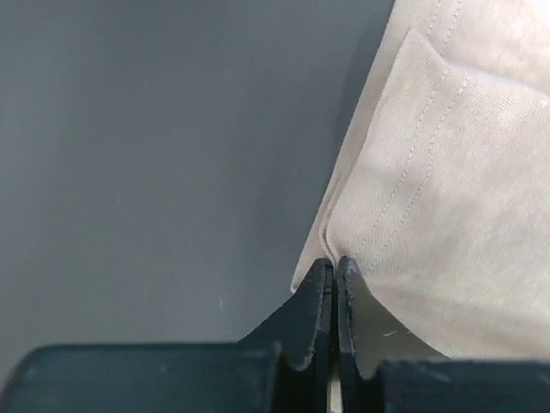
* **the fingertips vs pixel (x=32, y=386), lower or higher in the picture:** higher
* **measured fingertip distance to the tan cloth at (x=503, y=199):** 6 centimeters
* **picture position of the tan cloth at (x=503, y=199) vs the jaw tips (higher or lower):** higher
